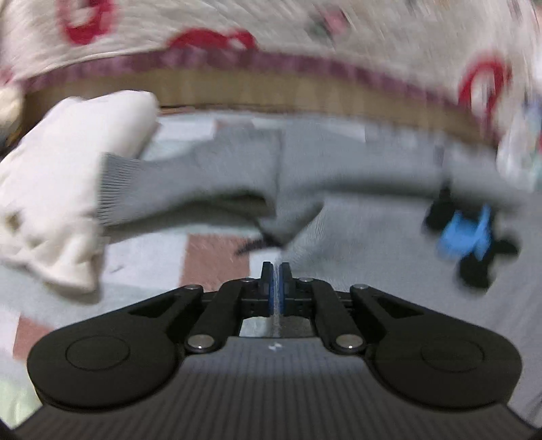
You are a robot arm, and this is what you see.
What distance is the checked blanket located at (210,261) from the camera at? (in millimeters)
~254 mm.

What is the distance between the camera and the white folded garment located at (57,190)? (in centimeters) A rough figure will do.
~21 cm.

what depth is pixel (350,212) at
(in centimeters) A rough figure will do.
~29 cm.

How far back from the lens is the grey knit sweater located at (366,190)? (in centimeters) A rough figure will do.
~31 cm.

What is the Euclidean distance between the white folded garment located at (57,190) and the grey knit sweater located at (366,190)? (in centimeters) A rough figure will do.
~38 cm.

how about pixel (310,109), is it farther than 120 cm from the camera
Nope.

